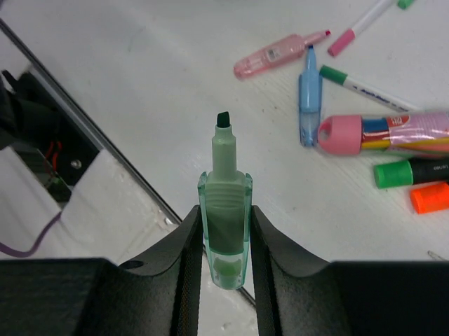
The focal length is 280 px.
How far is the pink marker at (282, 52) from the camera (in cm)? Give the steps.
Actual size ≈ 11.8 cm
Opposite edges: (235, 75), (328, 30)
Size in the image = √((328 - 235)² + (75 - 30)²) = 103 px
Depth = focal length · actual size / size in the image = 280 · 11.8 / 103 = 32.1 cm
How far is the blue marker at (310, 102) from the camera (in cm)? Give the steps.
Actual size ≈ 11.6 cm
Opposite edges: (310, 46), (310, 145)
Size in the image = 145 - 46 = 99 px
Depth = focal length · actual size / size in the image = 280 · 11.6 / 99 = 32.8 cm
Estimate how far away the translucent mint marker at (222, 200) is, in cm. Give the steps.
Actual size ≈ 2.4 cm
Opposite edges: (199, 199), (250, 202)
Size in the image = √((250 - 199)² + (202 - 199)²) = 51 px
Depth = focal length · actual size / size in the image = 280 · 2.4 / 51 = 13.2 cm
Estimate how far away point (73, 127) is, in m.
0.406
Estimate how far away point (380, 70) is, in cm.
30.2
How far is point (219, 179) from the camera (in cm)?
12.3
